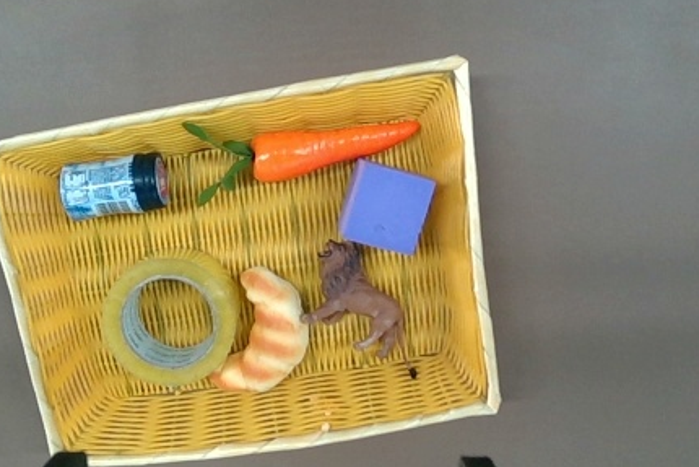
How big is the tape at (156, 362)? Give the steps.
Real size: about 11.7 cm
Edge pixels: (104, 338), (239, 301)
Size in the image = sqrt((239 - 104)^2 + (338 - 301)^2) = 140 px
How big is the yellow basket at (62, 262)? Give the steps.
Real size: about 38.2 cm
Edge pixels: (17, 316), (478, 233)
Size in the image = sqrt((478 - 17)^2 + (316 - 233)^2) = 468 px
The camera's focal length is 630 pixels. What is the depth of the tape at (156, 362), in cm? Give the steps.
Depth = focal length * real size / size in the image = 630 * 11.7 / 140 = 52.6 cm
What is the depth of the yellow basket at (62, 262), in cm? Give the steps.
Depth = focal length * real size / size in the image = 630 * 38.2 / 468 = 51.4 cm
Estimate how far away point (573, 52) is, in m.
0.53
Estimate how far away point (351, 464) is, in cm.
60.2
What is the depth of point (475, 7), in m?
0.53
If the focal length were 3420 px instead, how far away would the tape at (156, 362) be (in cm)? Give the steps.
Depth = focal length * real size / size in the image = 3420 * 11.7 / 140 = 285.8 cm
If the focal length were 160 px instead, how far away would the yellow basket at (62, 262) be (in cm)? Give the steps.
Depth = focal length * real size / size in the image = 160 * 38.2 / 468 = 13.1 cm
